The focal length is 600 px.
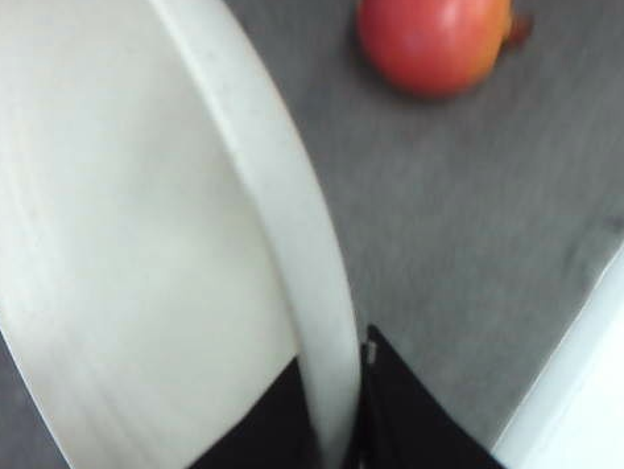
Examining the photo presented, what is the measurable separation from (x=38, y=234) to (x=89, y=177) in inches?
2.05

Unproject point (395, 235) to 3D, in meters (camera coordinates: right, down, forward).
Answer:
(0.047, 0.001, 0.335)

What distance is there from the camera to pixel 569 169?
317 mm

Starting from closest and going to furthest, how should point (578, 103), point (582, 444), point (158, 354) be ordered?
1. point (158, 354)
2. point (582, 444)
3. point (578, 103)

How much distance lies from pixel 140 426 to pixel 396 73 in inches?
8.09

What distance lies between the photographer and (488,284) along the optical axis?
0.32 metres

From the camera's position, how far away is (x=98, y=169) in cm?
17.3

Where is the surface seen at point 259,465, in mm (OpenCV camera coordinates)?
(-7, 30, 80)

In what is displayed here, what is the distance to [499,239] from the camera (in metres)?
0.32

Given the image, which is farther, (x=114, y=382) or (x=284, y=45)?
(x=284, y=45)

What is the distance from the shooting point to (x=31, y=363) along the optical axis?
0.24m

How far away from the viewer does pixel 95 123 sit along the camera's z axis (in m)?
0.16

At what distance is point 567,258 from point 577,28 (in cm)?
13.1

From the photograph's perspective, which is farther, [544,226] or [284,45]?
[284,45]

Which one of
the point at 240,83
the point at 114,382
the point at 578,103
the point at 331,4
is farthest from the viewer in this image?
the point at 331,4

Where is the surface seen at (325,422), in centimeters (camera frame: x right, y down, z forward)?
(0.2, 3.0, 9.8)

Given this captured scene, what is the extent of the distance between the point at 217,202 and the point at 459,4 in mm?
195

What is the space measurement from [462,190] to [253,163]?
269mm

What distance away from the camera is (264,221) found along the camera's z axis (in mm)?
79

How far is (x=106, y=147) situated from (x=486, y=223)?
0.724ft

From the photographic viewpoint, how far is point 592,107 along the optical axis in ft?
1.05

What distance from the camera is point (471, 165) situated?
331mm

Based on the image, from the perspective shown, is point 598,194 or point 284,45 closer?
point 598,194
